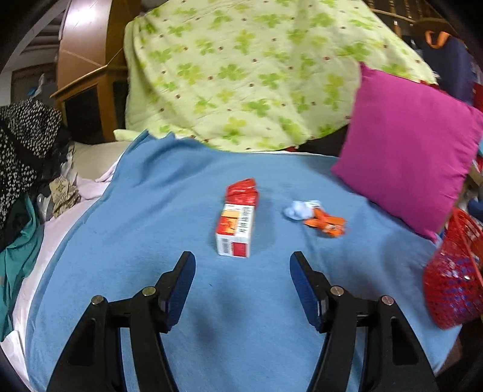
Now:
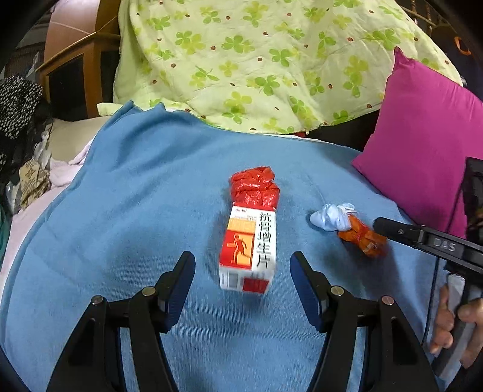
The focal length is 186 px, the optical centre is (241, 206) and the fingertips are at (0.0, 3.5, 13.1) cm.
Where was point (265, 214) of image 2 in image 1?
[246, 208]
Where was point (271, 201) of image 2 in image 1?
[252, 200]
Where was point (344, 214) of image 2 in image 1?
[308, 207]
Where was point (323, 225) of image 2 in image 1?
[292, 216]
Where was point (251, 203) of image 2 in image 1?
[238, 202]
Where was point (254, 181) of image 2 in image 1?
[242, 188]
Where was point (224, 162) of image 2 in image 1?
[223, 177]
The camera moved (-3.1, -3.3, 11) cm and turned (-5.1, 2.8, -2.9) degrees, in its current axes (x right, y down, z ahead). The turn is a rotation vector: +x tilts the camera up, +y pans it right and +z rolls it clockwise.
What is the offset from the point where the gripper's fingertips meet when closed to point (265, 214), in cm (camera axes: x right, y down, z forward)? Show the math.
Match in image 1: (246, 208)
Lens distortion: small
With the camera's turn undone = (246, 208) rotated by (5.1, -2.8, 2.9) degrees = (237, 191)
Disparity in x = 237 - 265 = -28 px
Pixels from centre = 237 - 241 = -4 px
Depth = (focal length * move right - pixels from centre * move ahead) / disparity = (186 * (-3.1) - (-4) * 11) / (-28) = (-576.6 - (-44)) / (-28) = -532.6 / (-28) = 19.0 cm
Right of the camera = (x - centre x) * depth / focal length = (265 - 241) * 19.0 / 186 = 2.5 cm
Down from the camera = (y - centre y) * depth / focal length = (214 - 206) * 19.0 / 186 = 0.8 cm
Offset = (right, down, depth) - fingertips = (2.5, 0.8, 19.0) - (0.0, 3.5, 13.1) = (2.5, -2.7, 5.9) cm
Would closing now pinch that exact spot? no
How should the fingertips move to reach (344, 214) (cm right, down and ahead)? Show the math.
Match in image 1: (308, 207)
Lens distortion: too large to triangulate
Depth ≈ 21.8 cm
Right of the camera ≈ 13.7 cm
Down from the camera ≈ 1.1 cm
Offset = (right, down, depth) - fingertips = (13.7, 1.1, 21.8) - (0.0, 3.5, 13.1) = (13.7, -2.4, 8.7) cm
Would closing now pinch that exact spot? no
